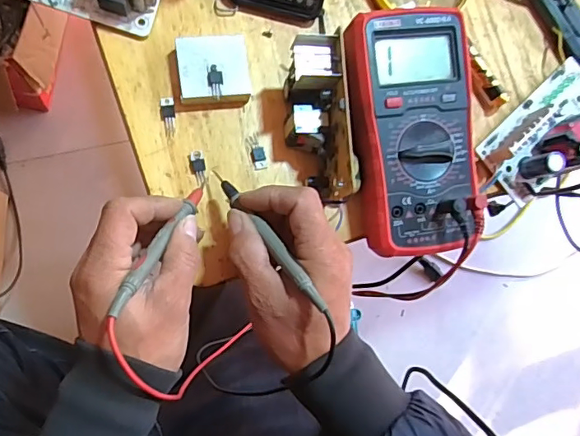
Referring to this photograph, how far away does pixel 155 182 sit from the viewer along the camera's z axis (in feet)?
1.27

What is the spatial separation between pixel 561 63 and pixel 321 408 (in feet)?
1.18

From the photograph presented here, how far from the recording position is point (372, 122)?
381 millimetres

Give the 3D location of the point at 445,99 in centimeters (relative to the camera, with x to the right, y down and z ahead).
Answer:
(11.7, -8.8, 39.3)

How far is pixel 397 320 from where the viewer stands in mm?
985

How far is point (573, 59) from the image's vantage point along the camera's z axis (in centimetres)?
45.8

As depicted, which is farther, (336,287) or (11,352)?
(11,352)

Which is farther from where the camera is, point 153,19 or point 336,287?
point 153,19

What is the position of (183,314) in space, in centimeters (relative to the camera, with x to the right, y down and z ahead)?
(-6.9, 6.2, 31.2)

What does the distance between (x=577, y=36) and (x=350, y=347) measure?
337 mm

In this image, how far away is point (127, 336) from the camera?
293mm

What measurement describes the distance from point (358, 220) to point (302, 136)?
8.1cm

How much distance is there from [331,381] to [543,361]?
857mm

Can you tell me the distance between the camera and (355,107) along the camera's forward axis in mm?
388

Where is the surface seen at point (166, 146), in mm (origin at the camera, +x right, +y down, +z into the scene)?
(-97, -55, 393)

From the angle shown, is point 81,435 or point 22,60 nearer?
point 81,435

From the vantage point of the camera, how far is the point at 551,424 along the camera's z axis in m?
1.00

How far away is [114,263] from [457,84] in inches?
11.11

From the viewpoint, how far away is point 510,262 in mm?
1066

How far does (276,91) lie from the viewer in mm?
414

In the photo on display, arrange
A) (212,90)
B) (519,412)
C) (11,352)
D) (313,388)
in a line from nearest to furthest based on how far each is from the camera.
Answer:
(313,388) → (212,90) → (11,352) → (519,412)

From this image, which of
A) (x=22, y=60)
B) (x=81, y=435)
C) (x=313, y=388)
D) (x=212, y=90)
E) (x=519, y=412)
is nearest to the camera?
(x=81, y=435)

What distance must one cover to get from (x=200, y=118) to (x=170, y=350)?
7.35 inches
